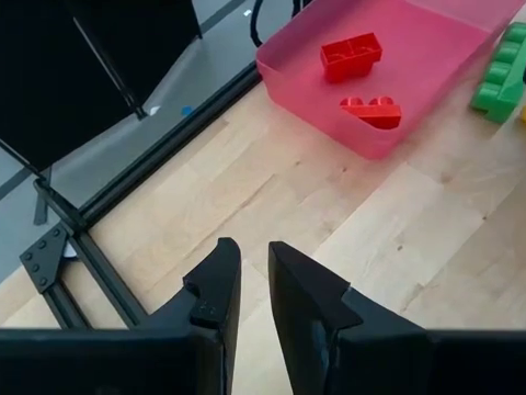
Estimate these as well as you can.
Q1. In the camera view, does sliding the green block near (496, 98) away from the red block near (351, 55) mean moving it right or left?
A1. Right.

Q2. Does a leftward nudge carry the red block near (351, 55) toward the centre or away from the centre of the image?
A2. Toward the centre.

